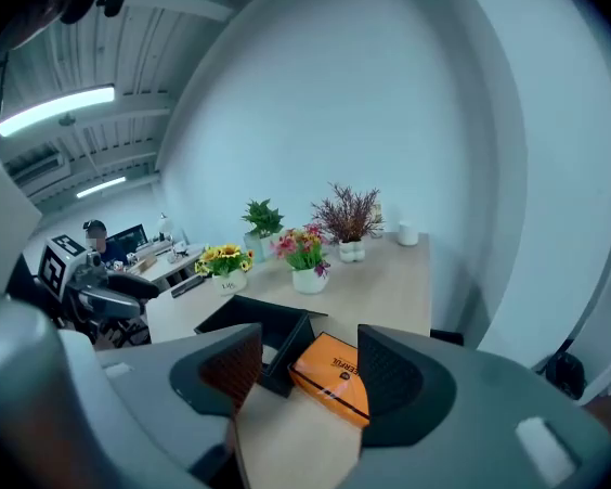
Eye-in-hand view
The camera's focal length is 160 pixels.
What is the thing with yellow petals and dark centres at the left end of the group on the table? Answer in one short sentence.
It is a small bunch of sunflowers, probably artificial, in a white pot.
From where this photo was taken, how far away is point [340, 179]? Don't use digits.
Eight hundred sixty-six millimetres.
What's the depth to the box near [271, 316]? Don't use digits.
Three hundred twenty-seven millimetres.
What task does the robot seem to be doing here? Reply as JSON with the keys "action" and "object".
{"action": "picking up or placing, by the open black box", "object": "orange packet"}
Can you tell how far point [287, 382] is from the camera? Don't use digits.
Two hundred eleven millimetres.
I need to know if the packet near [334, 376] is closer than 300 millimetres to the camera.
Yep.
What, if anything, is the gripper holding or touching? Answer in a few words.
An orange packet with dark lettering, seemingly between its jaws
